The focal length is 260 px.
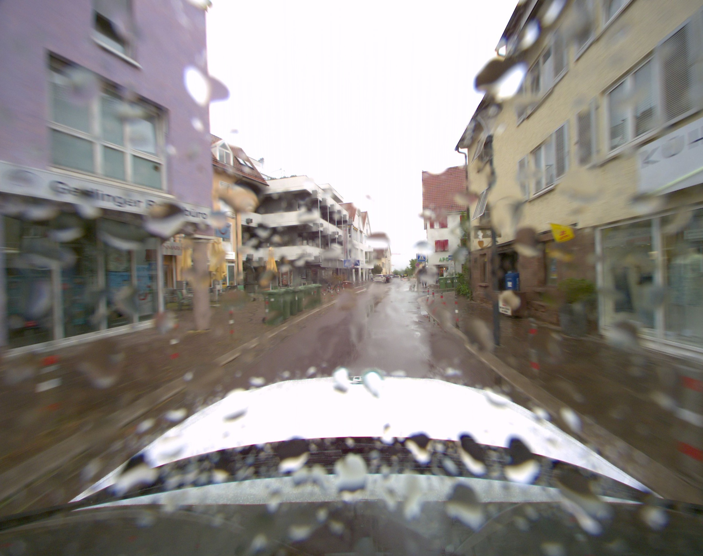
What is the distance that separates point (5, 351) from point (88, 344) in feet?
4.97

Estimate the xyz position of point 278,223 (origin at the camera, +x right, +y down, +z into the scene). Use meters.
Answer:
(-8.10, -5.49, 27.40)

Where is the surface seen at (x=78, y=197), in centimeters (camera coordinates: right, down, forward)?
(-538, -150, 510)

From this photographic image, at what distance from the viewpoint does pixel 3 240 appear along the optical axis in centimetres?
439

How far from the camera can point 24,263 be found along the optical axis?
5.29 meters

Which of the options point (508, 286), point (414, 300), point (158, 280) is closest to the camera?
point (158, 280)

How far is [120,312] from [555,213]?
43.1ft

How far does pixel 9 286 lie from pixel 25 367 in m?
1.41

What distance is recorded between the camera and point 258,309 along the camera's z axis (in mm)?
12065

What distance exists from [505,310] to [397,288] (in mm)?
20281

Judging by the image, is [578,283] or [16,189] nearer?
[16,189]

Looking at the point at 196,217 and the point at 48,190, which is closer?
the point at 48,190

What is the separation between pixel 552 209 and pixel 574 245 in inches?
52.6

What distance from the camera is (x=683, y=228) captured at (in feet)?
18.7

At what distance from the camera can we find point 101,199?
5.39 m

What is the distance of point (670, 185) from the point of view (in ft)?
13.4

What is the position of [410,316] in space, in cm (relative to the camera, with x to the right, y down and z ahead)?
(203, 149, 992)

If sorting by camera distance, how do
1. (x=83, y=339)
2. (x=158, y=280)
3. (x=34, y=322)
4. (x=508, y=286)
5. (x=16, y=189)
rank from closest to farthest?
(x=16, y=189)
(x=34, y=322)
(x=83, y=339)
(x=158, y=280)
(x=508, y=286)

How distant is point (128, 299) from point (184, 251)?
31.9 feet

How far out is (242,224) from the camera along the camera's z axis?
25.8 m

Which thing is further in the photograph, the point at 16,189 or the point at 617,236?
the point at 617,236

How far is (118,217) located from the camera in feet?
19.8

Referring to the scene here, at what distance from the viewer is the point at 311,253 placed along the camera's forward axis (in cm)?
2753
